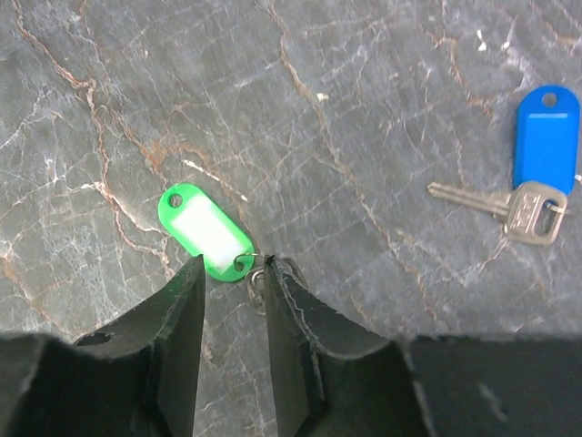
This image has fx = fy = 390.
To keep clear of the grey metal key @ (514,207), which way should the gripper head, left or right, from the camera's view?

Left.

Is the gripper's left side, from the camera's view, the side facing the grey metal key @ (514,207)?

No.

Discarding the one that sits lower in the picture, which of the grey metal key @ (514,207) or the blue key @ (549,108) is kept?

The blue key.

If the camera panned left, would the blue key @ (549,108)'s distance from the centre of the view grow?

Yes.

